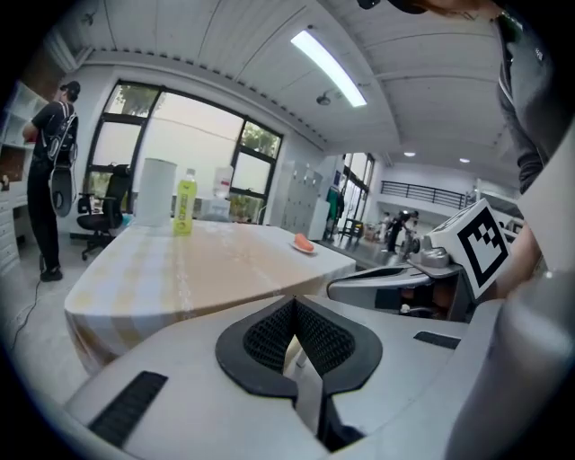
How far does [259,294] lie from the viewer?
0.22 m

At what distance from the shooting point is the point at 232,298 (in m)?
0.19

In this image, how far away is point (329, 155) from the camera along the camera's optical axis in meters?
3.41

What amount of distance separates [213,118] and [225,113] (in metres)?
0.27

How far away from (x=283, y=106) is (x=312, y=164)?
155.9 cm

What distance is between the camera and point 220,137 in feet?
6.76

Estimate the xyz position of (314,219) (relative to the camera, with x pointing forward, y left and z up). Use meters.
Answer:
(3.165, -0.538, 0.218)

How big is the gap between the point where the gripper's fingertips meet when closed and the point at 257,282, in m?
0.17

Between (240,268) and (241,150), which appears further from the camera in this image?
(241,150)

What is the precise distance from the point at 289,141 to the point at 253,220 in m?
1.97

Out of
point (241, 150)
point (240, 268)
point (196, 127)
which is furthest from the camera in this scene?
point (241, 150)

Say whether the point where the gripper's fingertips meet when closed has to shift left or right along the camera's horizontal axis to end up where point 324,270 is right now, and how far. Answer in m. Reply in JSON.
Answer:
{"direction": "right", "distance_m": 0.092}

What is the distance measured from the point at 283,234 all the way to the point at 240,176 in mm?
2351

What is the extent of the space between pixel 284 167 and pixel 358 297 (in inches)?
112.62

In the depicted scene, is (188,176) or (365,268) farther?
(365,268)

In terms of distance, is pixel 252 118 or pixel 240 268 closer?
pixel 240 268

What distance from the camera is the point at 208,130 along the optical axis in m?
1.89

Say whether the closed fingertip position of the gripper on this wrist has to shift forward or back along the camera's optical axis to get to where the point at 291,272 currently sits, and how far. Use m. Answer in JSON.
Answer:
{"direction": "forward", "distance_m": 0.220}

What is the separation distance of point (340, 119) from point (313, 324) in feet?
10.49

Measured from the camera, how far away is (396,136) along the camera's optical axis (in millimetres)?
1838

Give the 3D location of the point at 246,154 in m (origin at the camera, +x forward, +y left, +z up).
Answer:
(2.497, 0.910, 1.512)

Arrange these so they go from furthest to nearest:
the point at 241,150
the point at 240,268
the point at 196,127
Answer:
1. the point at 241,150
2. the point at 196,127
3. the point at 240,268

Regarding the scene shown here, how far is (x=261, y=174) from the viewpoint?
9.376 ft

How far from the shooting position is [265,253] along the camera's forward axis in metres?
0.41

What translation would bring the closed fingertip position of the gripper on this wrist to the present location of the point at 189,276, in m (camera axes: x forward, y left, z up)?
(0.096, 0.194, -0.033)

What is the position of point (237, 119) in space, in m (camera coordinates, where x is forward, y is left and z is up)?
(2.126, 1.045, 2.131)

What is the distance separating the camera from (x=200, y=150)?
1.93m
